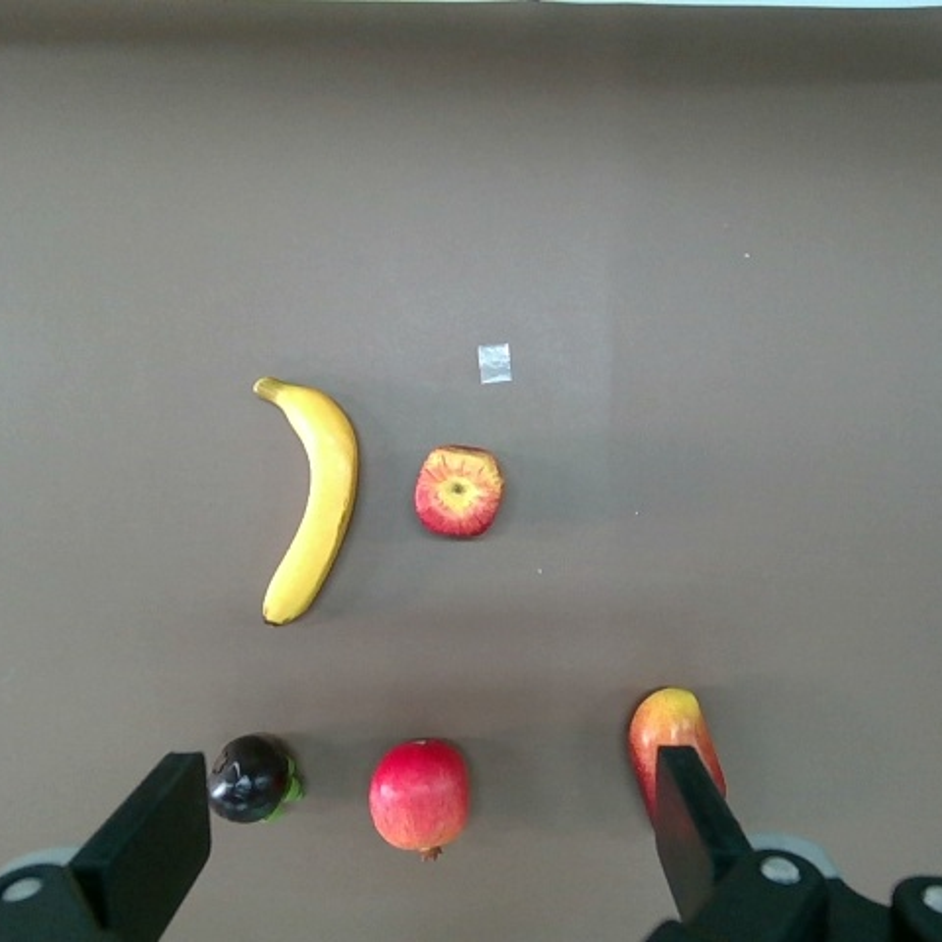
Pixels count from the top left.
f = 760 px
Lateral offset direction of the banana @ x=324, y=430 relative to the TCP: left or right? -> left
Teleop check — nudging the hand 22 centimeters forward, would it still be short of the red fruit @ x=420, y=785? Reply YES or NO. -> YES
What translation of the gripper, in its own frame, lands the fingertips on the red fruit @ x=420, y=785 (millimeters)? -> 37 millimeters to the left, 193 millimeters down, 371 millimeters forward
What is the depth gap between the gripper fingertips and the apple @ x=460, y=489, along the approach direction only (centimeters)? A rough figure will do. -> 38 centimeters
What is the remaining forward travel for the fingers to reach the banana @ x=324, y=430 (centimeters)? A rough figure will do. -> 42 centimeters
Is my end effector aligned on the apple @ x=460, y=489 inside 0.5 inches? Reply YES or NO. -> NO
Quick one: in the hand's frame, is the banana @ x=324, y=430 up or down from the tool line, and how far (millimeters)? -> 63 millimeters up
